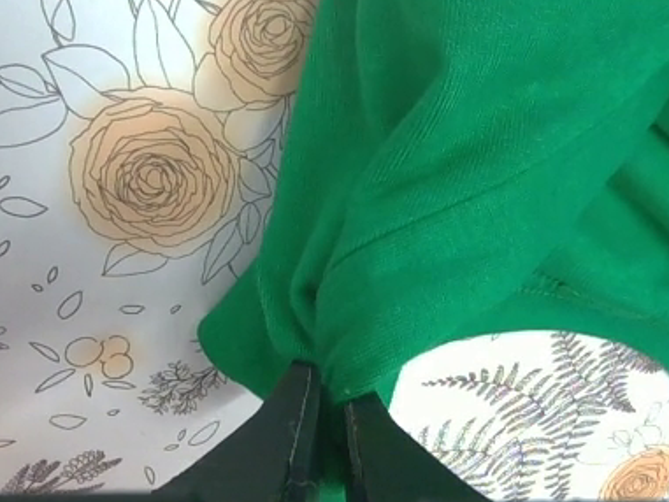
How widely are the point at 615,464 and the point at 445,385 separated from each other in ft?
0.33

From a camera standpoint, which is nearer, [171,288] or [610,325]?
[171,288]

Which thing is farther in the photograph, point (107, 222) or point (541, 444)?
point (541, 444)

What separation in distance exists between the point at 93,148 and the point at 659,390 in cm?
21.9

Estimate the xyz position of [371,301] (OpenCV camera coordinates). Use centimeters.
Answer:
(0.7, 1.0, 13.7)

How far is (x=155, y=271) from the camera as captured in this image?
17.4 cm

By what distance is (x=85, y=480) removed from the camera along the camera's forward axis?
7.66 inches

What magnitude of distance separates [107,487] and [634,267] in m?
0.17

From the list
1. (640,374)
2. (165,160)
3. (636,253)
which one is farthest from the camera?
(640,374)

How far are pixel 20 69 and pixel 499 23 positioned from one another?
9.8cm

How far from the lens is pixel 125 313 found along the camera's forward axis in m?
0.18

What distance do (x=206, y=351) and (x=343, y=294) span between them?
0.06m

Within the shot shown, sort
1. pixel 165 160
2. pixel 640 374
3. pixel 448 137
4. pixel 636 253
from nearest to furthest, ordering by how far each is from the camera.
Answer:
1. pixel 448 137
2. pixel 165 160
3. pixel 636 253
4. pixel 640 374

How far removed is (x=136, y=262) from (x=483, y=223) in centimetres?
8.6

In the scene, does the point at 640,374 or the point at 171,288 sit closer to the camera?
the point at 171,288

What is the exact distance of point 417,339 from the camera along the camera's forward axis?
0.14m

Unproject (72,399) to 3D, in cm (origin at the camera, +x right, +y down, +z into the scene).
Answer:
(-7.0, 4.0, 18.2)

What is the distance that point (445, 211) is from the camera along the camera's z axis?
139 mm

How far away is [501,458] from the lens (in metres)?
0.25

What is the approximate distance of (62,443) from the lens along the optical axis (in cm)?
18.7

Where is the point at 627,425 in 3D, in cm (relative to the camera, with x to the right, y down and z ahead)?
(11.4, 6.8, 26.2)

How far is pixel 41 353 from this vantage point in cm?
17.4

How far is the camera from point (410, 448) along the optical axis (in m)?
0.09
